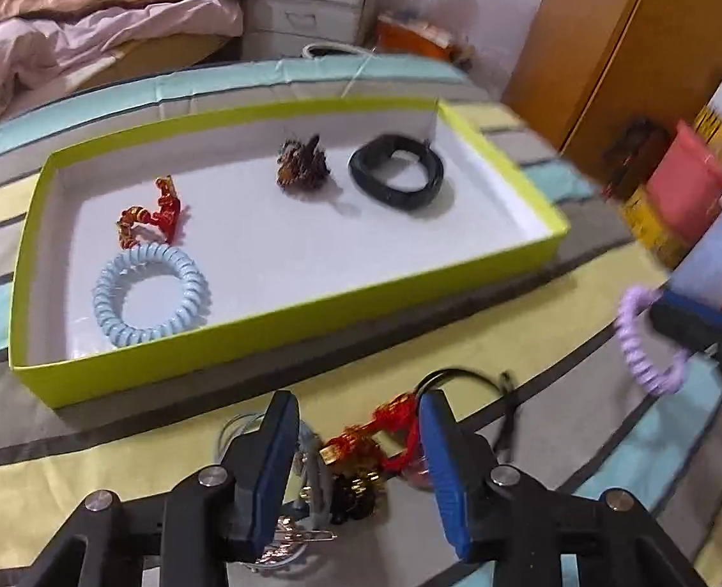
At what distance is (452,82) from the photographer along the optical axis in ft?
1.27

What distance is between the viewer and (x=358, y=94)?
32.2cm

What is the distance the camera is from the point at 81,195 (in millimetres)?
193

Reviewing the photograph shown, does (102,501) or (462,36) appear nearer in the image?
(102,501)

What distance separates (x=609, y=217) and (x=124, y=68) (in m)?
0.94

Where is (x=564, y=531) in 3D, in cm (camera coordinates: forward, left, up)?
(6.1, -4.1, -4.8)

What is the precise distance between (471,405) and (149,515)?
0.14 metres

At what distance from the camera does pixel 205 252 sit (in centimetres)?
18.4

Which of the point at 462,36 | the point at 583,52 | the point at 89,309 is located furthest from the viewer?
the point at 462,36

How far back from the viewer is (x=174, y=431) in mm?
134

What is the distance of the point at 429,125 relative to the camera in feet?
0.93

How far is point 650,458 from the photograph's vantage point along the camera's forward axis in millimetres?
160

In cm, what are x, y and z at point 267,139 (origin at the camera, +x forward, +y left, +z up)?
(24.1, 6.2, 10.2)

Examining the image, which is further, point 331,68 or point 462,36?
point 462,36

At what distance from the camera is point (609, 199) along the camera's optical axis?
88.2 cm

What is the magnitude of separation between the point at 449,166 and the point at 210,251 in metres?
0.18

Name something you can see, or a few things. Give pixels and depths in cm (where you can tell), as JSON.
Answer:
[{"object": "light blue spiral tie", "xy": [151, 295]}, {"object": "yellow-green tray", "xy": [290, 325], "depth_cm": 14.9}, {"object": "hair tie", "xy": [651, 344]}, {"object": "red-and-gold ornament", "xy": [367, 437], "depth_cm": 13.9}, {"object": "red charm", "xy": [153, 219], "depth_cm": 17.5}, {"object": "black wristband", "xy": [398, 169], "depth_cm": 25.6}]

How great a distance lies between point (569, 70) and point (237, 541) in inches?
45.99
